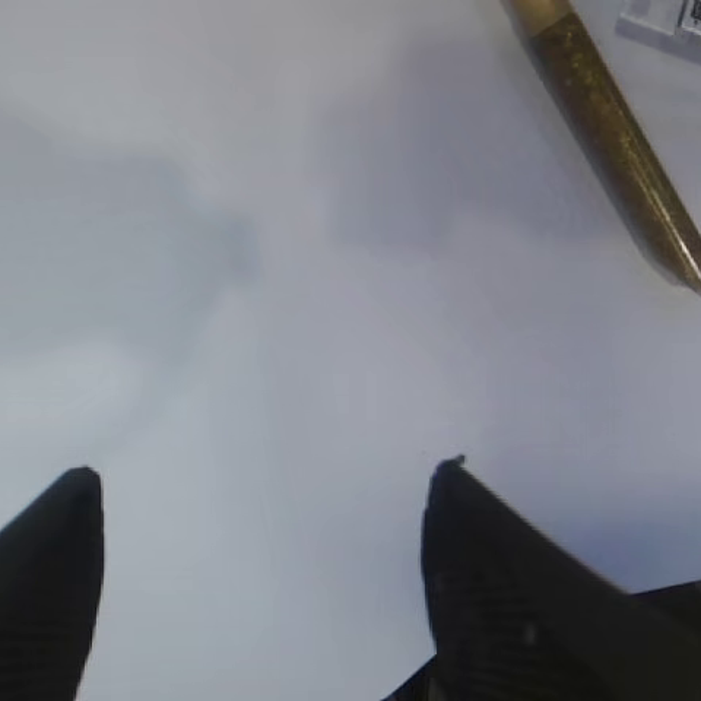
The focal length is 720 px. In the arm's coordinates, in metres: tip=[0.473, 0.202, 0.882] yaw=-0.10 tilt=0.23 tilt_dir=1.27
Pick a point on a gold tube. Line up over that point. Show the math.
Gold tube: at (577, 76)
Going straight down, the gripper lands at: (244, 372)
Gap right in the picture ≈ 0.099 m
Gap up in the picture ≈ 0.091 m
Picture right, in the arm's axes = (cos(yaw), sin(yaw)) = (cos(-0.10), sin(-0.10)) = (0.995, -0.100)
Picture up, in the arm's axes = (-sin(yaw), cos(yaw)) = (0.100, 0.995)
Move = gap right × picture right + gap up × picture up = 0.099 × (0.995, -0.100) + 0.091 × (0.100, 0.995) = (0.108, 0.081) m
Goal = tip + move = (0.473, 0.202) + (0.108, 0.081) = (0.581, 0.283) m
Distance to move = √(0.108² + 0.081²) = 0.135 m
Lined up before the move (within 0.02 m)? 0.135 ≥ 0.02, so no
